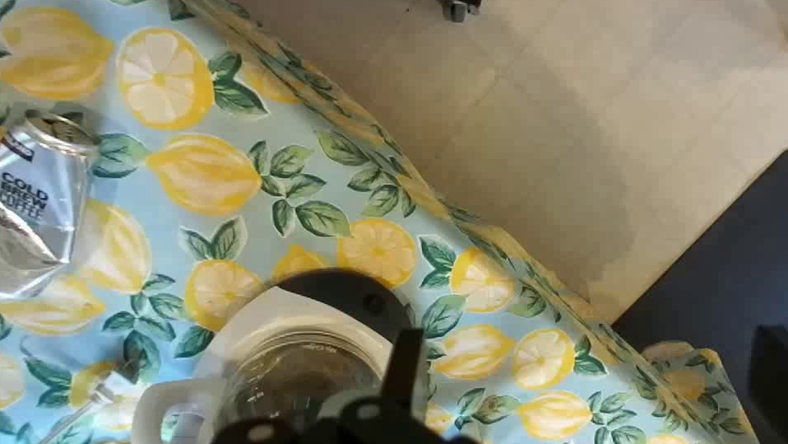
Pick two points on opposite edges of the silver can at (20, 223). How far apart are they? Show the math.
Actual size ≈ 15.6 cm
Edges: (3, 297), (48, 112)
Apparent size = √((48 − 3)² + (297 − 112)²) = 190 px
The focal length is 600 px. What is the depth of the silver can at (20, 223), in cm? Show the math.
Distance = focal length × actual size / apparent size = 600 × 15.6 / 190 = 49.3 cm
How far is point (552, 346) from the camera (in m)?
0.676
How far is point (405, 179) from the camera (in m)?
0.608
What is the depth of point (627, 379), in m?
0.724
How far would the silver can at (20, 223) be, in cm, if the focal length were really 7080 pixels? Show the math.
Distance = focal length × actual size / apparent size = 7080 × 15.6 / 190 = 581.3 cm
